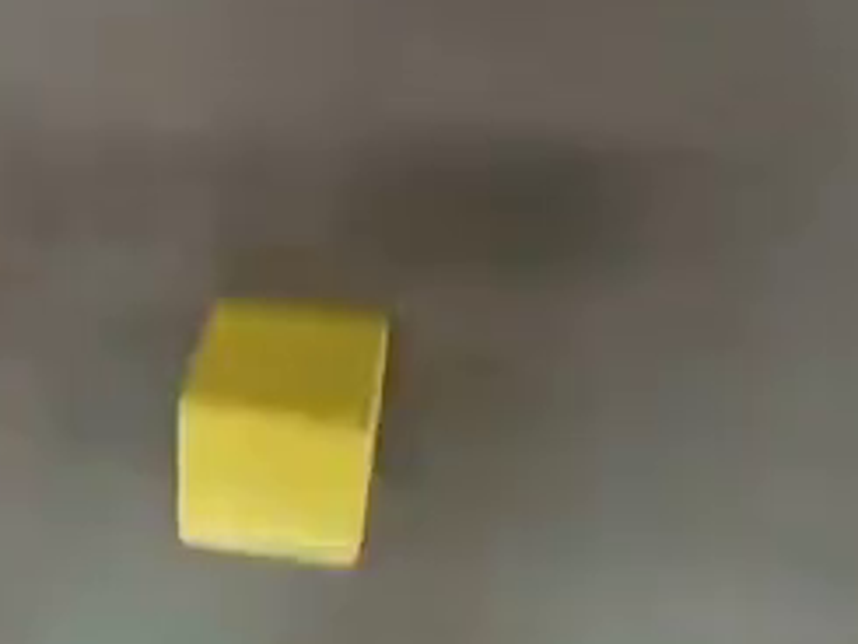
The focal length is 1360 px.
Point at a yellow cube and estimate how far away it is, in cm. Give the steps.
Position in the image: (278, 432)
Opposite edges: (259, 556), (295, 303)
Size in pixels = sqrt((295 - 259)^2 + (556 - 303)^2) = 256 px
Real size ≈ 6.9 cm
Distance = focal length * real size / size in pixels = 1360 * 6.9 / 256 = 36.7 cm
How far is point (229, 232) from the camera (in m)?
0.36
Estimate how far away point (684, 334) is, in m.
0.37
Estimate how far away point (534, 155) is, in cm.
34.3
